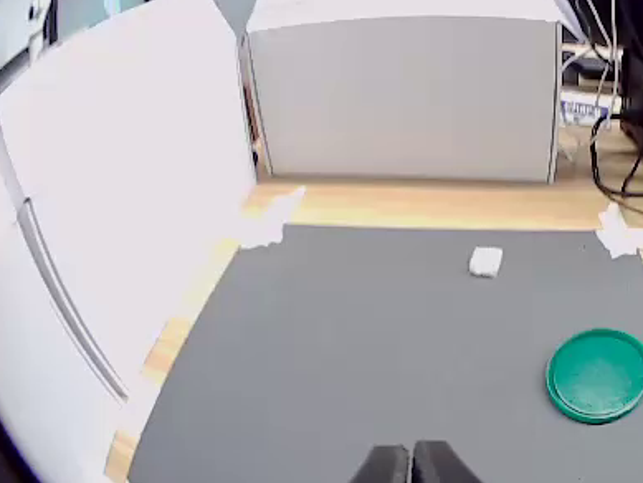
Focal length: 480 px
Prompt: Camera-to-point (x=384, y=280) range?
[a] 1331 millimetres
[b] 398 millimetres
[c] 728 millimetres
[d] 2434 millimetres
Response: [b] 398 millimetres

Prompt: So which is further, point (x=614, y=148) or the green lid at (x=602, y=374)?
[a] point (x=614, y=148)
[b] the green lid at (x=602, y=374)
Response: [a] point (x=614, y=148)

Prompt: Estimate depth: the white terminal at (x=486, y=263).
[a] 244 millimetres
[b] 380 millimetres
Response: [b] 380 millimetres

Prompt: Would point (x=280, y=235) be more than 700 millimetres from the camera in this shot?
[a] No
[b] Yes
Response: [a] No

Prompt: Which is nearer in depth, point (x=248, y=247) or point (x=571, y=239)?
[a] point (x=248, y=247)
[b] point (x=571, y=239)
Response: [b] point (x=571, y=239)

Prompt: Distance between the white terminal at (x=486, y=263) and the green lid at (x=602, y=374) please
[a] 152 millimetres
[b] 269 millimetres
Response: [a] 152 millimetres

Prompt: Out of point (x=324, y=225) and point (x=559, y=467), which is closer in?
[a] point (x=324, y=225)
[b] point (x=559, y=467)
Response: [b] point (x=559, y=467)

